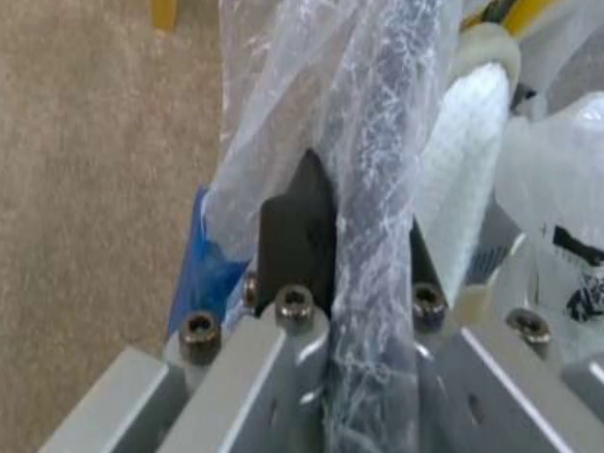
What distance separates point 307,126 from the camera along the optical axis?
13.3cm

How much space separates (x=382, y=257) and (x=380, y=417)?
24 millimetres

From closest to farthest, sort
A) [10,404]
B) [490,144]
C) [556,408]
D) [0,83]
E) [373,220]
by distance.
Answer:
[556,408] → [373,220] → [490,144] → [10,404] → [0,83]

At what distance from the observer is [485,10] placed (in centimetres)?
13.5

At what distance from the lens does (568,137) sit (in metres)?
0.165

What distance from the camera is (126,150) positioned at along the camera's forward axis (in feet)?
1.433

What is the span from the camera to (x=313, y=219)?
115 millimetres

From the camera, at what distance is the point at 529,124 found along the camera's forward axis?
171 mm

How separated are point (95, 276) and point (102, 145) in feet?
0.323

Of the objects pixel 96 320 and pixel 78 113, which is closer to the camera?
pixel 96 320

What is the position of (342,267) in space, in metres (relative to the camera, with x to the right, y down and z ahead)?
(0.009, 0.006, 0.104)

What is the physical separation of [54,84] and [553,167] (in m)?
0.431

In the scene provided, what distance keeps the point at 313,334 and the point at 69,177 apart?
38.1 cm

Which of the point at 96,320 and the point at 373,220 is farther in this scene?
the point at 96,320

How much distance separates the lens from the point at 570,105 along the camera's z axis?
0.172m

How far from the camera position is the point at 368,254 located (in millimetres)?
102

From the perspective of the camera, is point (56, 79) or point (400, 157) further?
point (56, 79)

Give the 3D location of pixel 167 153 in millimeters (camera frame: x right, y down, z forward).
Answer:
(-127, -52, 446)

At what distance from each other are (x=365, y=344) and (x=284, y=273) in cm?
2.2

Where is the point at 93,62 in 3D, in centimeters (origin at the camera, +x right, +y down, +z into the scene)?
(-20.6, -12.2, 45.9)

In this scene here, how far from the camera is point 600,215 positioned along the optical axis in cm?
15.9

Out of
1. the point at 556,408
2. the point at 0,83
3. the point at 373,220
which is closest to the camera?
the point at 556,408

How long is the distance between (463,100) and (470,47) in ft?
0.038
